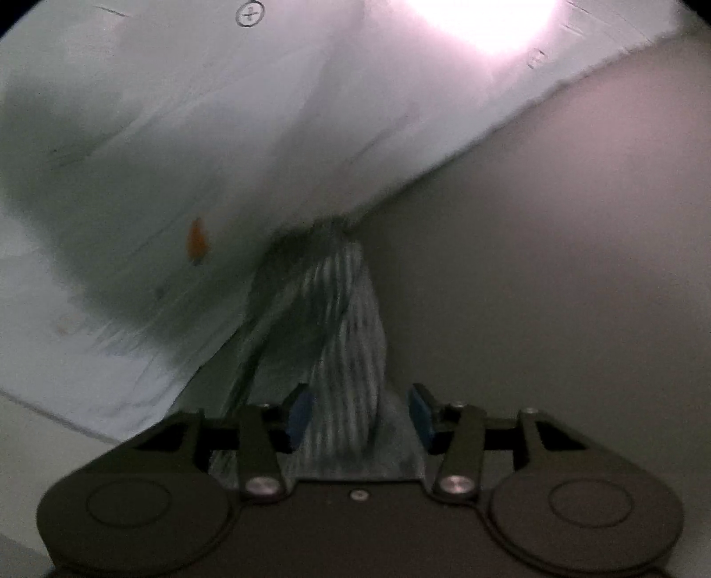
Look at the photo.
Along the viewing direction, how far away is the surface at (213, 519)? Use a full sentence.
The distance between the camera and the surface at (213, 519) comes out to 1.7 in.

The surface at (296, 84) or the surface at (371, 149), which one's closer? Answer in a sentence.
Depth-wise, of the surface at (371, 149) and the surface at (296, 84), the nearer is the surface at (296, 84).

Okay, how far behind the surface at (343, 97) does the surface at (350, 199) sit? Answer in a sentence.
Relative to the camera, the surface at (350, 199) is deeper than the surface at (343, 97) by 3.9 in.

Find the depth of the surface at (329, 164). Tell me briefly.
The camera depth at the surface at (329, 164) is 12.5 in.

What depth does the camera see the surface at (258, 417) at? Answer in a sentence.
The camera is separated from the surface at (258, 417) by 3.5 in.

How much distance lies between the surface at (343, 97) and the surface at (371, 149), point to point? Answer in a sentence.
Between the surface at (343, 97) and the surface at (371, 149), the distance is 2.5 in.

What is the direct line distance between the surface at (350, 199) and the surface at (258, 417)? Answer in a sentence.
The surface at (350, 199) and the surface at (258, 417) sit about 12.2 in from each other.

